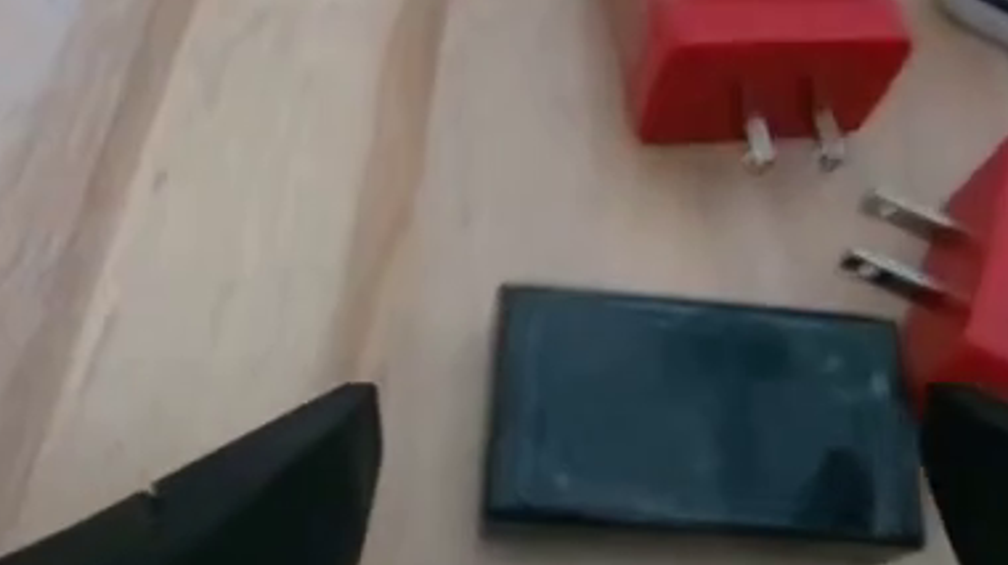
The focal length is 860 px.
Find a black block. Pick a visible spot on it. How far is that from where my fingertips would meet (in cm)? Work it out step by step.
Where the fingertips would meet: at (650, 412), depth ≈ 10.9 cm
Black block: at (696, 417), depth ≈ 11.7 cm
Forward = object depth - fingertip depth = 11.7 - 10.9 = 0.8 cm
Right of the fingertips ≈ 0.7 cm
Down from the fingertips ≈ 0.2 cm
Straight-line distance = sqrt(forward^2 + right^2 + down^2) = sqrt(0.8^2 + 0.7^2 + 0.2^2) = 1.1 cm
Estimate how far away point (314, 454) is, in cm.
8.4
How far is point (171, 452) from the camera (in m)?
0.122
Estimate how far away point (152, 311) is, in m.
0.131
